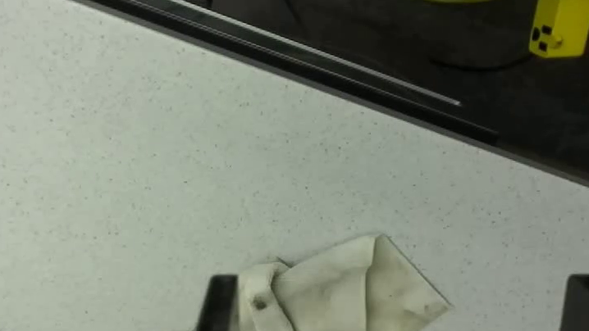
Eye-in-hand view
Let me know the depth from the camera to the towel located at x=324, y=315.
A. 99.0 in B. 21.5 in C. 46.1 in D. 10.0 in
B

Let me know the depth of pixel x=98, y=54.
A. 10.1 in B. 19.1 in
B

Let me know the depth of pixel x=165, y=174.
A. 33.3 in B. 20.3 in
B

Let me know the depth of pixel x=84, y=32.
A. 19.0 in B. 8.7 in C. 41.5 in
A

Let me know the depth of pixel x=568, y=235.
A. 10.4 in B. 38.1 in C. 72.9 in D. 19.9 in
D

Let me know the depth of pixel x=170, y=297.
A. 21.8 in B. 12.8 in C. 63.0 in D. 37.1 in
A

